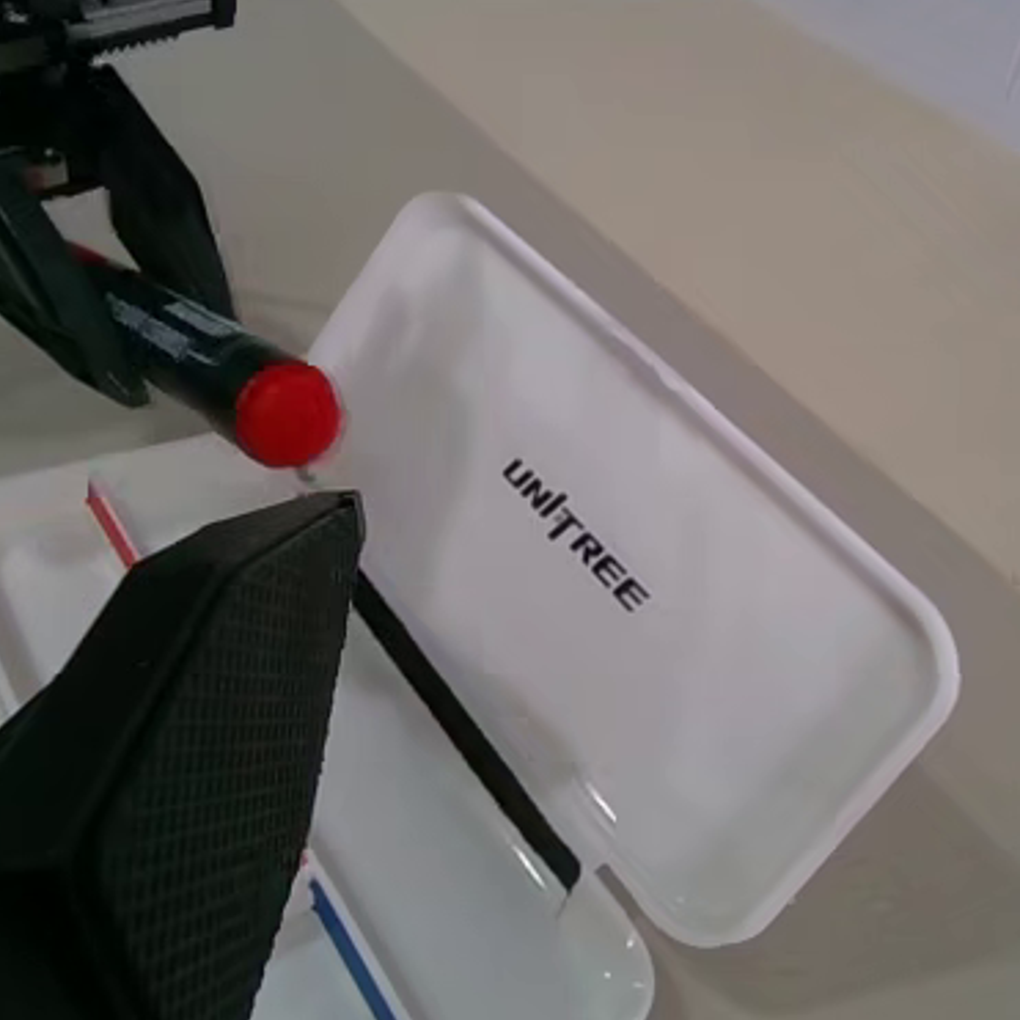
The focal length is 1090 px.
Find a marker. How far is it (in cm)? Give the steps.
Position in the image: (259, 397)
Opposite edges: (176, 397), (220, 318)
Size in the image = √((220 − 176)² + (397 − 318)²) = 90 px
True size ≈ 1.9 cm
Distance from the camera = focal length × true size / size in the image = 1090 × 1.9 / 90 = 23.0 cm
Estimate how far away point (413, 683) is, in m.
0.272
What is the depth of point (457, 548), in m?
0.289
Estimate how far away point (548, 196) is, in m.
0.545
